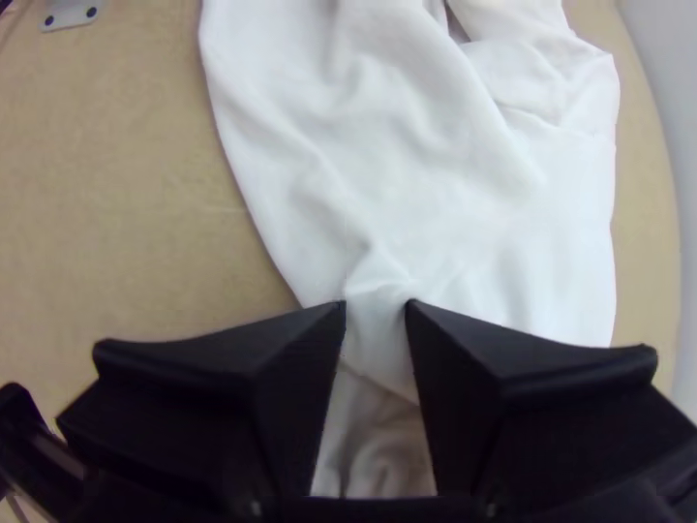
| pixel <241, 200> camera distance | 14.4 cm |
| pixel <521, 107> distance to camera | 15.0 cm |
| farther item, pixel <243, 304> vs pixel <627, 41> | pixel <627, 41> |
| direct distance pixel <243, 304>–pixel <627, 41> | 62.3 cm |
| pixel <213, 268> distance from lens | 14.4 cm |
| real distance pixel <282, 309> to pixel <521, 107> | 16.3 cm |
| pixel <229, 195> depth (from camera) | 14.5 cm |
